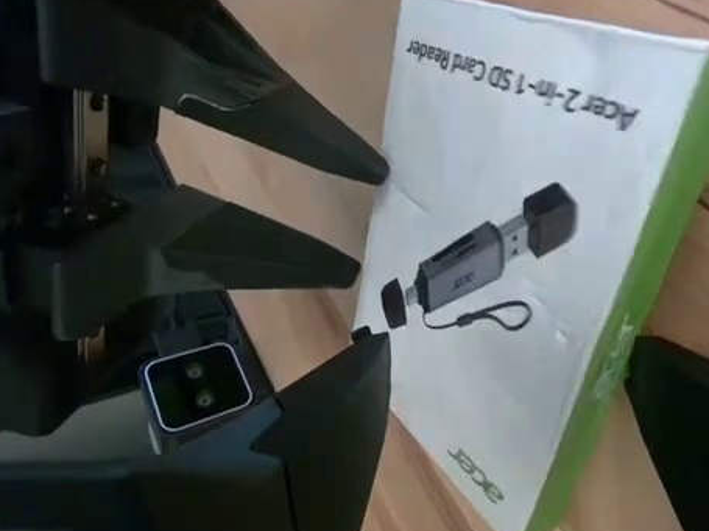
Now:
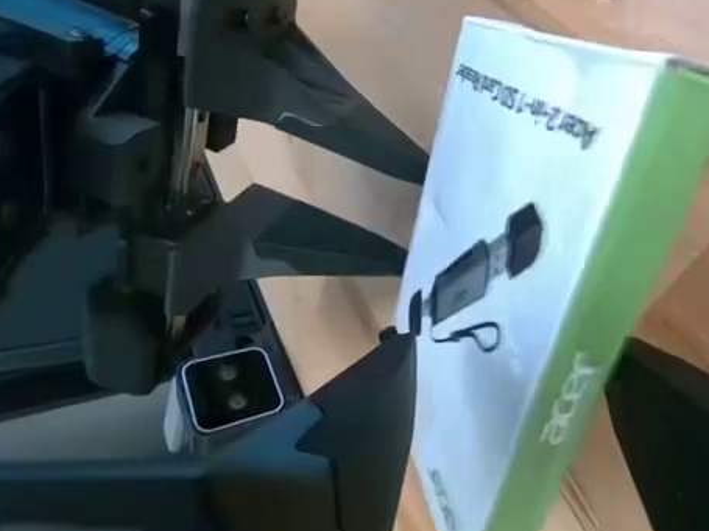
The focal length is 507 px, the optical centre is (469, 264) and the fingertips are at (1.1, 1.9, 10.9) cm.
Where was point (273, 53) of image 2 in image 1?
[172, 26]
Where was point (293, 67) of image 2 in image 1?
[200, 43]
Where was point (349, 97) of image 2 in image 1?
[272, 78]
